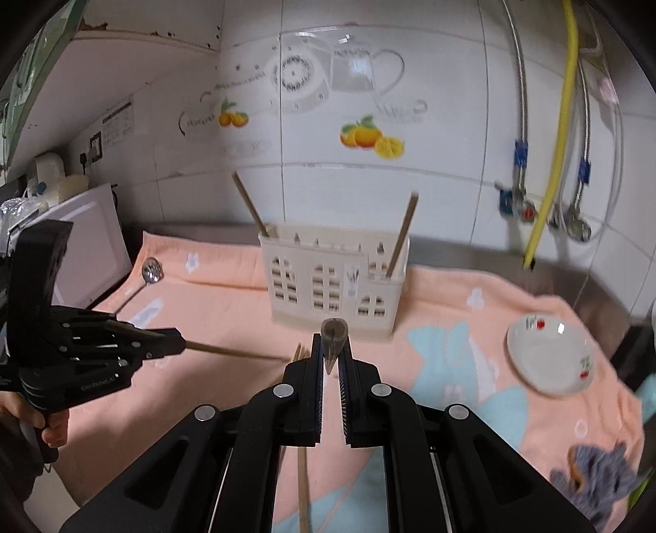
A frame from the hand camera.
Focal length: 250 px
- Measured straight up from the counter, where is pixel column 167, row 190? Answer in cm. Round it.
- Relative to the counter, the height of pixel column 167, row 190 is 19 centimeters.
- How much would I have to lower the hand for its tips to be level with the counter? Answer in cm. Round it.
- To bring its tips level with the counter, the hand must descend 16 centimeters.
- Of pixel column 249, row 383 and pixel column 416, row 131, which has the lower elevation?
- The one that's lower is pixel column 249, row 383.
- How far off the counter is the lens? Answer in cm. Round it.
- The camera is 26 centimeters above the counter.
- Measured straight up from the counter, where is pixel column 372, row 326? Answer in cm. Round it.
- Pixel column 372, row 326 is 3 centimeters above the counter.
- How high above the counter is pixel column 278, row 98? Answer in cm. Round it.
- Pixel column 278, row 98 is 34 centimeters above the counter.
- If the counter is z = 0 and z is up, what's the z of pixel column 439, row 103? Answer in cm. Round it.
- Relative to the counter, the height of pixel column 439, row 103 is 34 centimeters.
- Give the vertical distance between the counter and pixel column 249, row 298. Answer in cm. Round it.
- Pixel column 249, row 298 is 0 centimeters above the counter.
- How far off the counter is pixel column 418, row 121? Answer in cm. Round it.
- Measured up from the counter, pixel column 418, row 121 is at 30 centimeters.
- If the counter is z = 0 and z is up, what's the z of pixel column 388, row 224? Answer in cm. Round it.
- Pixel column 388, row 224 is 13 centimeters above the counter.
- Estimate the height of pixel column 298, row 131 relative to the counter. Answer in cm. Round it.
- Measured up from the counter, pixel column 298, row 131 is at 28 centimeters.
